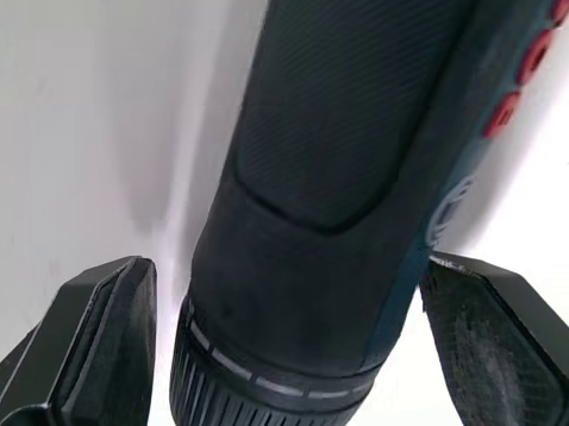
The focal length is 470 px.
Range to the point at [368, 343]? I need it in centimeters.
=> 7.8 centimeters
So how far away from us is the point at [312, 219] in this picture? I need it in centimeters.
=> 7.1 centimeters
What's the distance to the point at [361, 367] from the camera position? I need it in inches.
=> 3.2 inches
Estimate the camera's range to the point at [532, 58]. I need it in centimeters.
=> 6.8 centimeters
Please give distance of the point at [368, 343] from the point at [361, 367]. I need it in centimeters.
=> 0.5 centimeters
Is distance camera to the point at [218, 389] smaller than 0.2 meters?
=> yep
